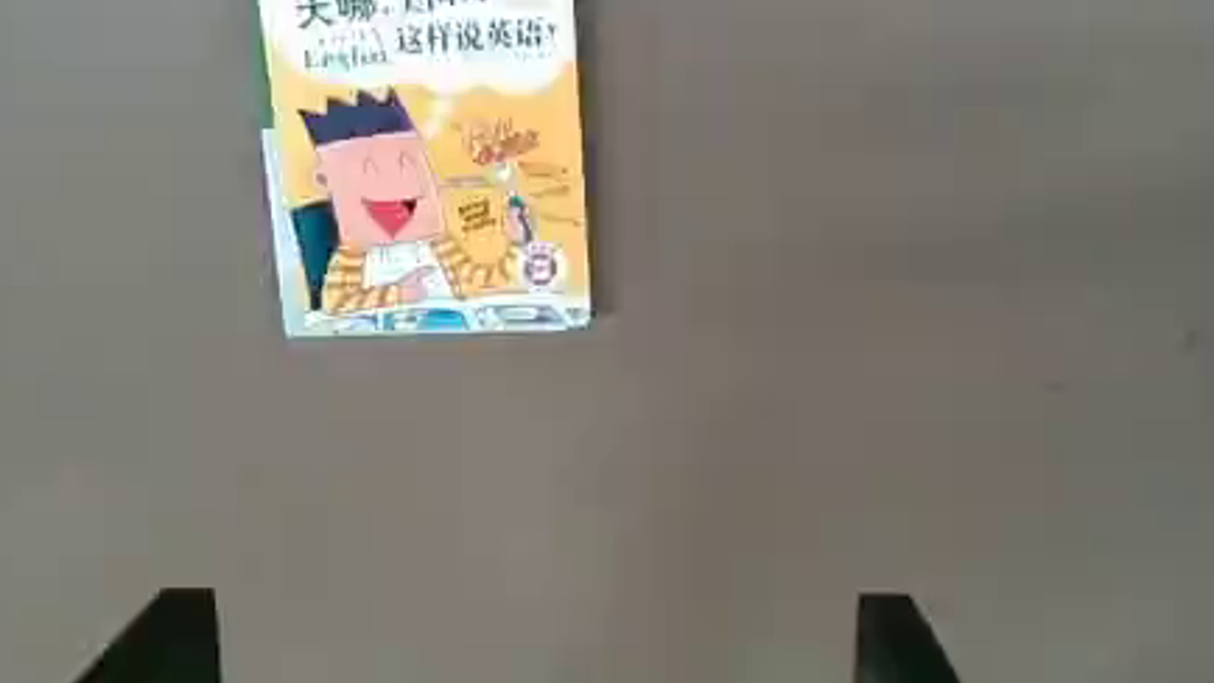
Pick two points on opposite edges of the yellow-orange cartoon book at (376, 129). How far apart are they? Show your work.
True span ≈ 18.2 cm
Edges: (263, 136), (579, 118)
Apparent span = √((579 - 263)² + (136 - 118)²) = 317 px
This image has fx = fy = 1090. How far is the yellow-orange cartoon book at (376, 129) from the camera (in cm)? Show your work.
Distance = focal length · true span / apparent span = 1090 · 18.2 / 317 = 62.6 cm
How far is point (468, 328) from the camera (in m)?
0.649
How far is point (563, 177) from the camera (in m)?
0.624
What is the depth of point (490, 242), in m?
0.635
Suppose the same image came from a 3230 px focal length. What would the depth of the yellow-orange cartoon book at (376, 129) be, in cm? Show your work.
Distance = focal length · true span / apparent span = 3230 · 18.2 / 317 = 185.4 cm
